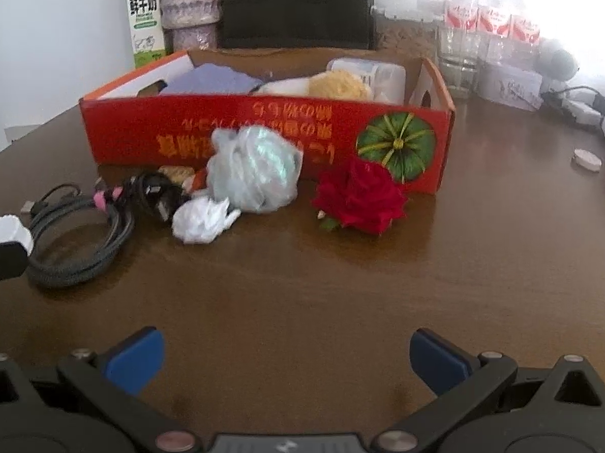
Would you mind estimating how wide the red rose seen at [356, 192] is?
A) 12.4 cm
B) 5.8 cm
C) 3.9 cm
D) 8.5 cm
B) 5.8 cm

What's the distance from my viewpoint to the red rose seen at [356, 192]?
A) 40.6 cm
B) 121.7 cm
C) 23.5 cm
D) 70.3 cm
C) 23.5 cm

